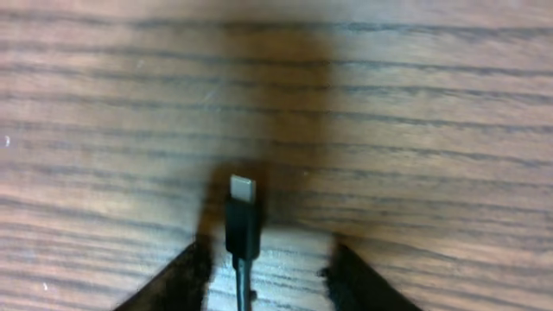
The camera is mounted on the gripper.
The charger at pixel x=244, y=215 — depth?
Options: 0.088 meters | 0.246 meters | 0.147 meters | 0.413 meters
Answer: 0.088 meters
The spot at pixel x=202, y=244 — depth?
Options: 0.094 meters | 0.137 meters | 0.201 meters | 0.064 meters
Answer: 0.094 meters
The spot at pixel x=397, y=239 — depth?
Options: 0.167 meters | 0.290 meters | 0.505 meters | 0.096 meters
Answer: 0.096 meters
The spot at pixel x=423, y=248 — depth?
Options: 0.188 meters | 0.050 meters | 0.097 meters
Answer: 0.097 meters
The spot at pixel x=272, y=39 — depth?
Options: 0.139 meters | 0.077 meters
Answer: 0.077 meters
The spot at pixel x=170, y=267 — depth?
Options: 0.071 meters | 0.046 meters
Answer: 0.071 meters
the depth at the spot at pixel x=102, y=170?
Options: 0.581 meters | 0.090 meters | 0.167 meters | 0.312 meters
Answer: 0.090 meters
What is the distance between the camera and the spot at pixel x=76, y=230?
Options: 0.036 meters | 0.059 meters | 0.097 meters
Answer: 0.097 meters
